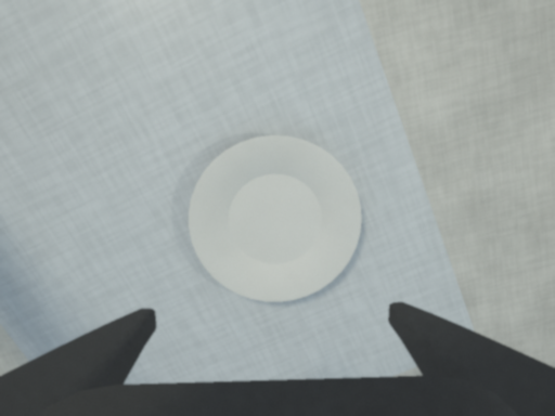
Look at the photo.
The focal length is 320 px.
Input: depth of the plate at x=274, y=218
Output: 29.1 centimeters
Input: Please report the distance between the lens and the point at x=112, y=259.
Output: 30.1 centimeters
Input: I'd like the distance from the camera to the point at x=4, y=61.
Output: 25.9 centimeters
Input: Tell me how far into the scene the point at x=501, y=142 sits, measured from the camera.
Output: 28.5 centimeters
